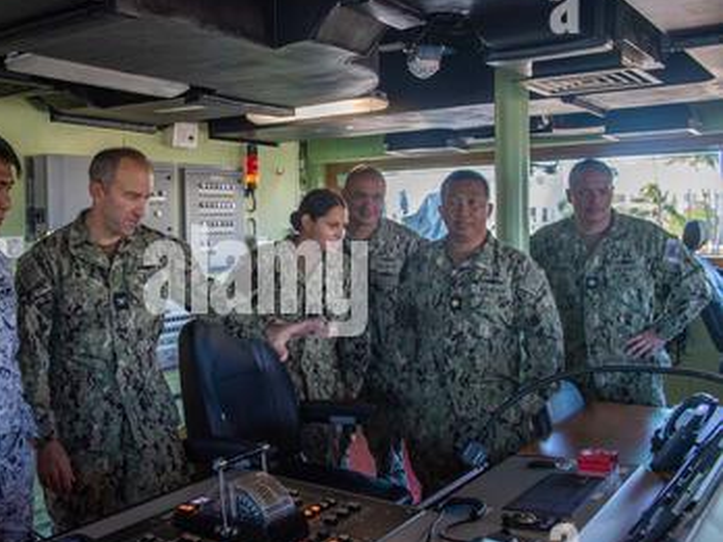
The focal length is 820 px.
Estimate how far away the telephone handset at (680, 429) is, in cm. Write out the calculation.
Edge pixels: (705, 393), (652, 470)
Actual size ≈ 24.3 cm
Size in the image = sqrt((705 - 652)^2 + (470 - 393)^2) = 93 px
Distance from the camera = focal length * actual size / size in the image = 820 * 24.3 / 93 = 214.3 cm
